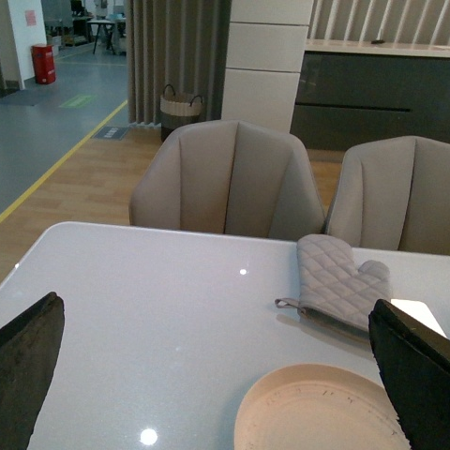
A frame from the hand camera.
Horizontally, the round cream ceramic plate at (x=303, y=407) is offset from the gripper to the right.
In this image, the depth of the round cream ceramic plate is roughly 17 in.
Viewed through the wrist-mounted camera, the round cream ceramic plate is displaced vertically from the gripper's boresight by 13 in down.
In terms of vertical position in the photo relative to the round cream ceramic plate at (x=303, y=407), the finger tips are further up.
